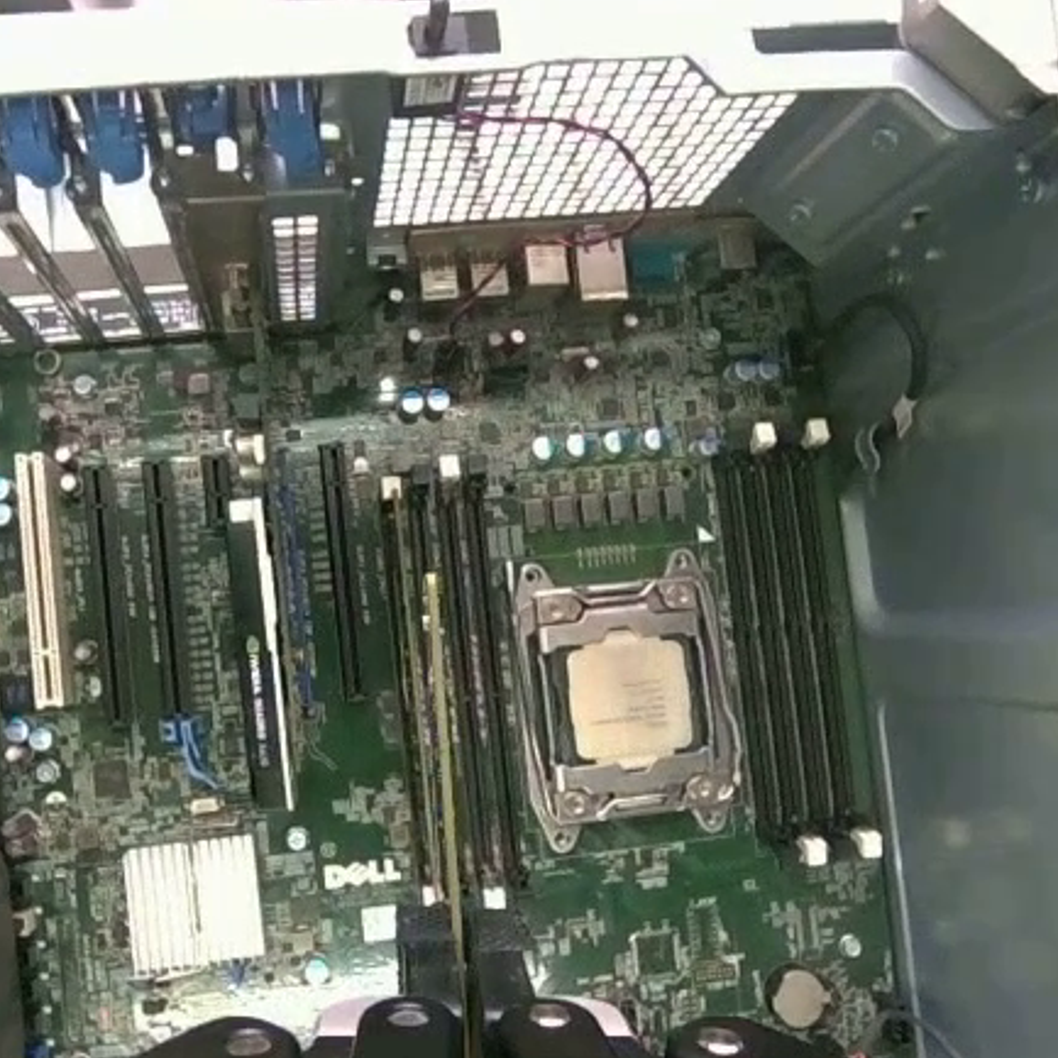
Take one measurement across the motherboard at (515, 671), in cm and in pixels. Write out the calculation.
True size ≈ 30.4 cm
Edges: (6, 725), (850, 637)
Size in the image = √((850 − 6)² + (725 − 637)²) = 849 px
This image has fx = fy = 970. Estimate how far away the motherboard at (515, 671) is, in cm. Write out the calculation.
Depth = focal length × true size / size in the image = 970 × 30.4 / 849 = 34.7 cm
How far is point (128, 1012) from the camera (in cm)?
32.9
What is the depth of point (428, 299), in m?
0.338
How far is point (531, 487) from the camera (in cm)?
35.2
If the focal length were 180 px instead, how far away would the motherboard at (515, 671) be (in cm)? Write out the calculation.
Depth = focal length × true size / size in the image = 180 × 30.4 / 849 = 6.4 cm
